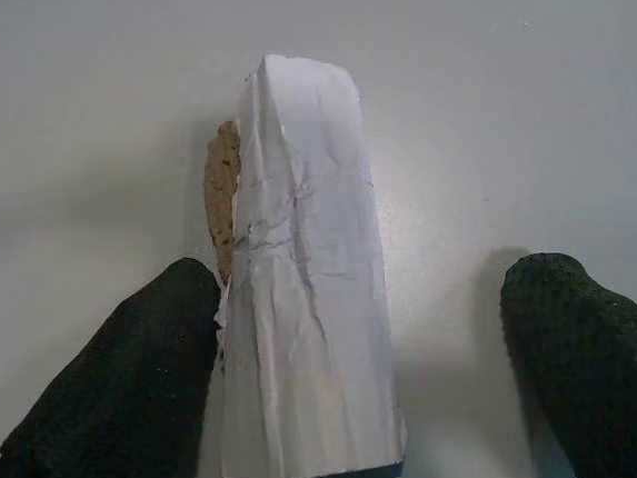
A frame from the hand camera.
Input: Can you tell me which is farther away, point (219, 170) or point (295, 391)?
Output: Point (219, 170).
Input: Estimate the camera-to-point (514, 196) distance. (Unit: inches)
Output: Roughly 4.5 in.
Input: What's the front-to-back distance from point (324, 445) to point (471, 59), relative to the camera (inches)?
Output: Roughly 2.6 in.
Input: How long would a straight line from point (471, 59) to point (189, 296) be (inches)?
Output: Roughly 4.1 in.
